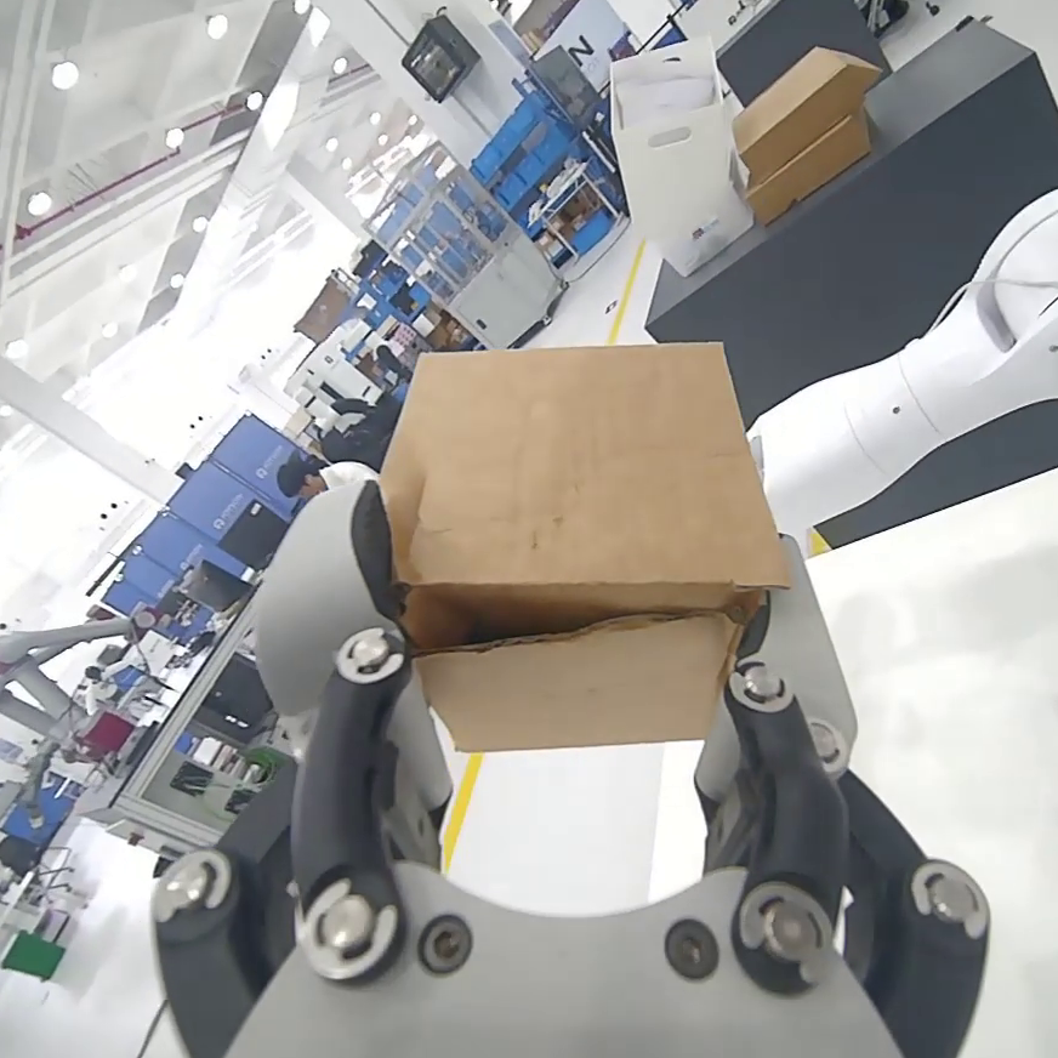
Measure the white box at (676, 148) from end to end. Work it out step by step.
Real span ≈ 42.3 cm
Endpoints: (652, 50), (704, 261)
Span in the image = √((704 − 652)² + (261 − 50)²) = 217 px
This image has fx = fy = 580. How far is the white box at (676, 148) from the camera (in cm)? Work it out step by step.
Distance from the camera = focal length × real span / span in the image = 580 × 42.3 / 217 = 113.1 cm
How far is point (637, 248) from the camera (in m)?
5.470
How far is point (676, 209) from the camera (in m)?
1.124
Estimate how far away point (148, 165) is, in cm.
646.3
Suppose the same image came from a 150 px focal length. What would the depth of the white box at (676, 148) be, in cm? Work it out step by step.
Distance from the camera = focal length × real span / span in the image = 150 × 42.3 / 217 = 29.2 cm
